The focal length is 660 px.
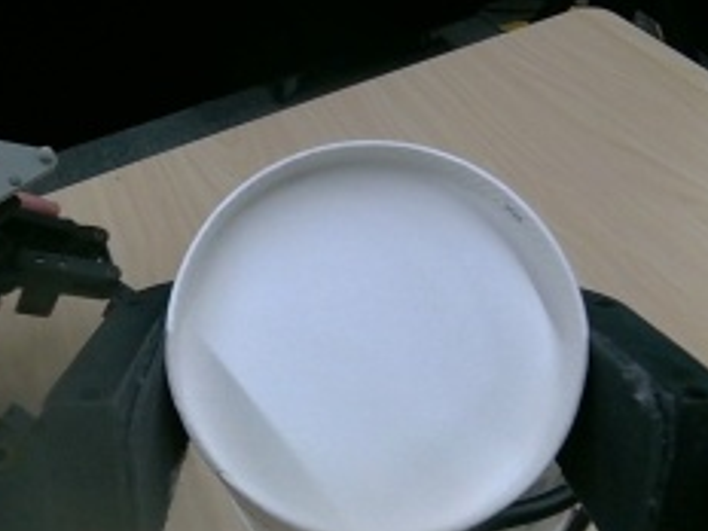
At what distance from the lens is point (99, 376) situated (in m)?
0.073

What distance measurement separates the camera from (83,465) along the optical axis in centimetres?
6.8

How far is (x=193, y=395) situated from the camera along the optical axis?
80 millimetres

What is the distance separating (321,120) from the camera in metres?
0.520

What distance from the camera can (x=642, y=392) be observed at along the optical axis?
0.078m

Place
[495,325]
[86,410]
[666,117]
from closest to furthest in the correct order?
1. [86,410]
2. [495,325]
3. [666,117]

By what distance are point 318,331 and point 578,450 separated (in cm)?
3.9

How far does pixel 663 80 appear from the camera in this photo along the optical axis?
514 mm

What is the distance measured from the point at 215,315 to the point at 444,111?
0.454 meters

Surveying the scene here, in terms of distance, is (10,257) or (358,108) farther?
(358,108)

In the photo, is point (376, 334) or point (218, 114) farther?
point (218, 114)

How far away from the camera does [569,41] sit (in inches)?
22.06

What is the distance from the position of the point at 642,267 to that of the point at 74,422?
386 mm

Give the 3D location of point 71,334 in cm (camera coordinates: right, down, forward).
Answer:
(-17.3, 4.2, 39.3)

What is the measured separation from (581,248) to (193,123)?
1257 millimetres

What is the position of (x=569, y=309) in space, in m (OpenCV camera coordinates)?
(0.027, 0.006, 0.087)

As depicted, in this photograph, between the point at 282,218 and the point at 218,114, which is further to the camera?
the point at 218,114

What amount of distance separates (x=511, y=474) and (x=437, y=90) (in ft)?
1.587

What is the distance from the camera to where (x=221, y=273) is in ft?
0.285

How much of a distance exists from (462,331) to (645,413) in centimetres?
2.3

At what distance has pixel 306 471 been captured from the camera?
7.8 cm

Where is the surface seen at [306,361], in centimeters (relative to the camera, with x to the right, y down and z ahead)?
(-0.6, 1.2, 8.4)

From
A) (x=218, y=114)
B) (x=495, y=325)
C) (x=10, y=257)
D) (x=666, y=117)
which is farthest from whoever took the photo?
(x=218, y=114)
